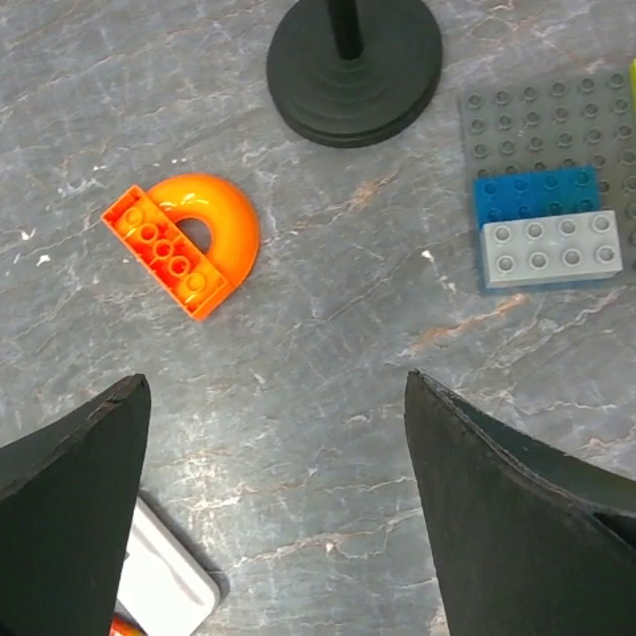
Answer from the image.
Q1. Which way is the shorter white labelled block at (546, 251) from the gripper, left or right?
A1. Right.

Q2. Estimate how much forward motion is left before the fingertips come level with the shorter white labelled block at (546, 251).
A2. 133 mm.

